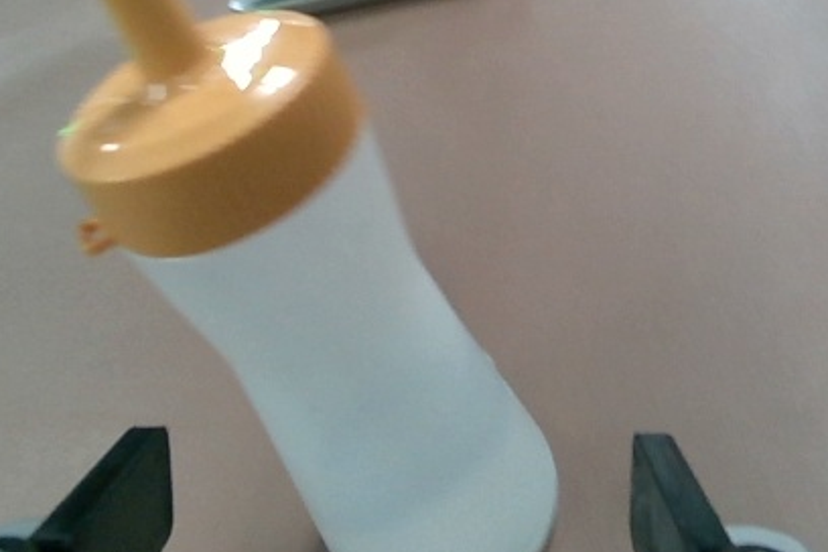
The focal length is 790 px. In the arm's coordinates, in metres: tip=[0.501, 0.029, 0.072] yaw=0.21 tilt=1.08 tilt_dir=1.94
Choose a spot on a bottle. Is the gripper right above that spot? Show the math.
Bottle: pixel (222, 159)
Where the gripper would land: (407, 449)
Gap right in the picture ≈ -0.003 m
Gap up in the picture ≈ 0.003 m
Picture right, in the arm's axes = (cos(yaw), sin(yaw)) = (cos(0.21), sin(0.21)) = (0.978, 0.208)
Picture up, in the arm's axes = (-sin(yaw), cos(yaw)) = (-0.208, 0.978)
Move = gap right × picture right + gap up × picture up = -0.003 × (0.978, 0.208) + 0.003 × (-0.208, 0.978) = (-0.004, 0.002) m
Target = tip + move = (0.501, 0.029) + (-0.004, 0.002) = (0.497, 0.031) m
Distance to move = √((-0.004)² + 0.002²) = 0.004 m
Lined up (within 0.02 m)? 0.004 < 0.02, so yes
